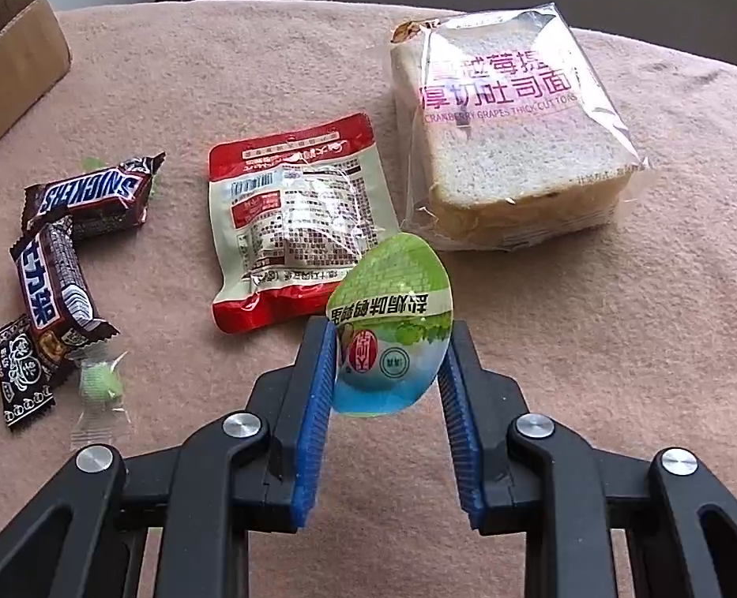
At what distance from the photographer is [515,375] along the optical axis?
161mm

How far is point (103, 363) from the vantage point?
0.160 m

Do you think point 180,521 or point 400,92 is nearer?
point 180,521

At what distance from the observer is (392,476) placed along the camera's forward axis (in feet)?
0.483

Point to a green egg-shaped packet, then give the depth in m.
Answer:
(391, 335), 0.112 m

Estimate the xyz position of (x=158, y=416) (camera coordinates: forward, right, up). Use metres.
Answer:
(0.161, -0.075, -0.045)

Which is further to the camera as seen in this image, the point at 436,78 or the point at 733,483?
the point at 436,78

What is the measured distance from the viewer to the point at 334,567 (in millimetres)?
134

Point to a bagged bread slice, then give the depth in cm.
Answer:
[509,138], 16.7 cm

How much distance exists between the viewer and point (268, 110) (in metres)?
0.234

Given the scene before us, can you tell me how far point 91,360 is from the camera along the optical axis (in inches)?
6.30

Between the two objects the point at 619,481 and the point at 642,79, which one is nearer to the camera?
the point at 619,481

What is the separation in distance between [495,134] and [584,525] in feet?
0.475

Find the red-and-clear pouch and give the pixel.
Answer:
[300,217]

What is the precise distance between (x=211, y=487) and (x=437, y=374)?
6.1cm

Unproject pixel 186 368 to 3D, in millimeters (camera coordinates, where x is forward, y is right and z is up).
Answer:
(170, -67, -27)

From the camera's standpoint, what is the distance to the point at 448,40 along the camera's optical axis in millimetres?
191

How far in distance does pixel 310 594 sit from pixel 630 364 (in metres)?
0.132

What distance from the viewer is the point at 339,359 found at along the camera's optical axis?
0.384 ft

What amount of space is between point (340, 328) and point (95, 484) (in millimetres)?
68
